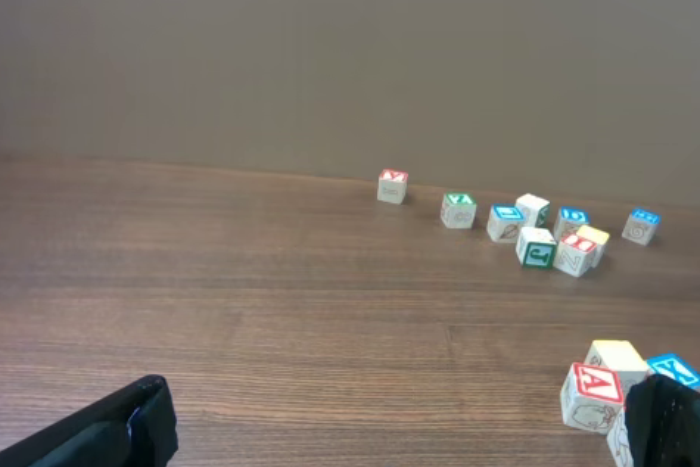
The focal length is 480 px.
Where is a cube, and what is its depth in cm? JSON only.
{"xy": [590, 397], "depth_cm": 29.7}
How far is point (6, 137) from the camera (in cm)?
57.2
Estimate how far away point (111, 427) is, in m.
0.075
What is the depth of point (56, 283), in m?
0.371
